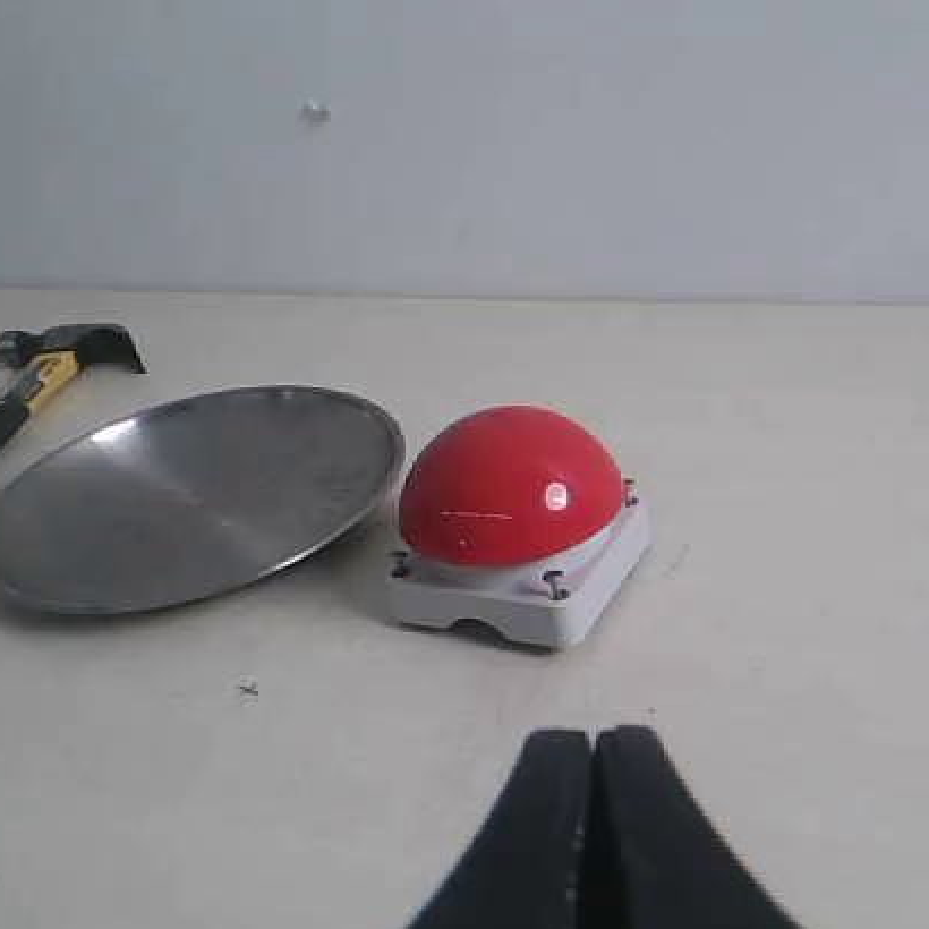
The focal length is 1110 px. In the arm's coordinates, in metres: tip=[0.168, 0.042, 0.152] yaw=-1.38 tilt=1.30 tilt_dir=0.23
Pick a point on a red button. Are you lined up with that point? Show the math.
Red button: at (517, 486)
Going straight down, the gripper lands: below the image
Error right in the image ~ -0.042 m
Error up in the image ~ 0.269 m
Image right, in the arm's axes = (cos(yaw), sin(yaw)) = (cos(-1.38), sin(-1.38)) = (0.190, -0.982)
Image up, in the arm's axes = (-sin(yaw), cos(yaw)) = (0.982, 0.190)
Move = error right * image right + error up * image up = -0.042 * (0.190, -0.982) + 0.269 * (0.982, 0.190) = (0.256, 0.092) m
Goal = tip + move = (0.168, 0.042) + (0.256, 0.092) = (0.424, 0.134) m
Length of the move = sqrt(0.256**2 + 0.092**2) = 0.272 m
Lined up (within 0.02 m)? 0.272 >= 0.02, so no
